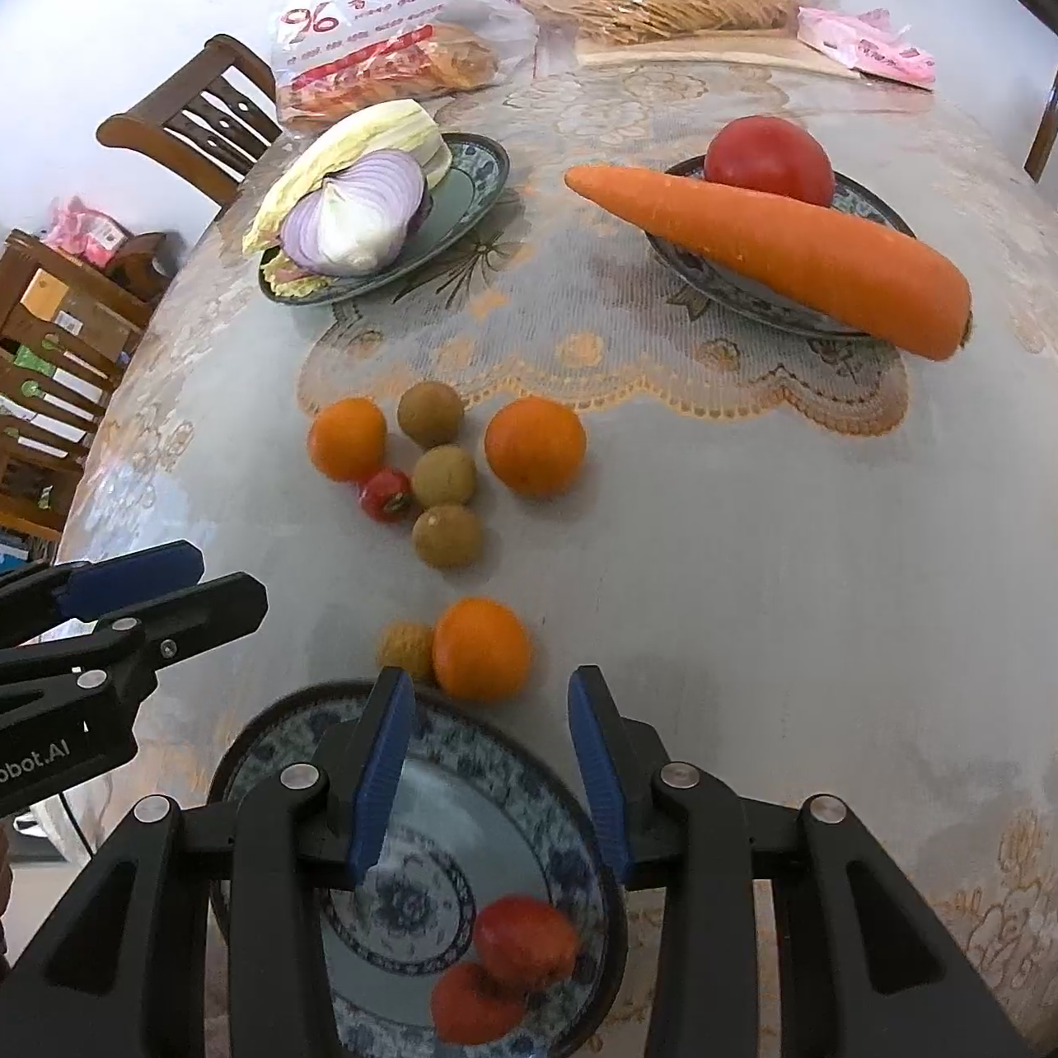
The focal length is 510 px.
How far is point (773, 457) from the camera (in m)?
0.167
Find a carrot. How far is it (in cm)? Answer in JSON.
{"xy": [852, 269], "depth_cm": 12.2}
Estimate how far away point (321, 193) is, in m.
0.221
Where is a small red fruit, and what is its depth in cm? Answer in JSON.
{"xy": [526, 943], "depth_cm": 11.4}
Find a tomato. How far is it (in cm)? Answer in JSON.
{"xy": [385, 497], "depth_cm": 19.0}
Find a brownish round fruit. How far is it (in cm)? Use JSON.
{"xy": [431, 411], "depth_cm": 19.3}
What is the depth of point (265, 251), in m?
0.281
